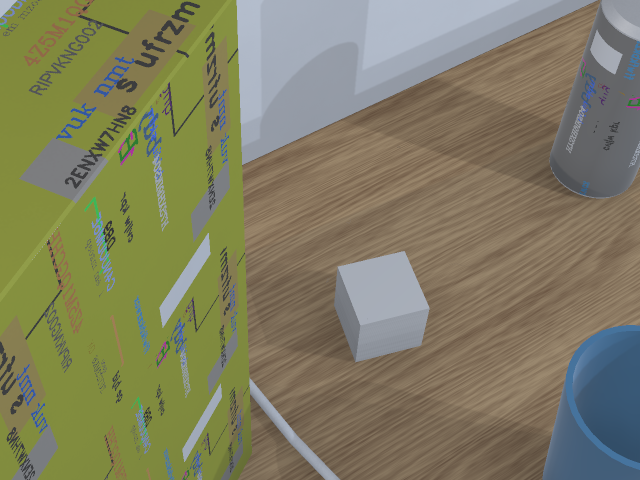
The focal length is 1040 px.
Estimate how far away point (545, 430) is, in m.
0.540
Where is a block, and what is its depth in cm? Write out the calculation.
Location: (380, 306)
Endpoints: (369, 259), (393, 352)
Span in the image = √((393 − 369)² + (352 − 259)²) = 96 px
Physical span ≈ 5.3 cm
Depth = focal length × physical span / span in the image = 1040 × 5.3 / 96 = 57.4 cm
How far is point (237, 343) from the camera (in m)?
0.421
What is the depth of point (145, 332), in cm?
31.6
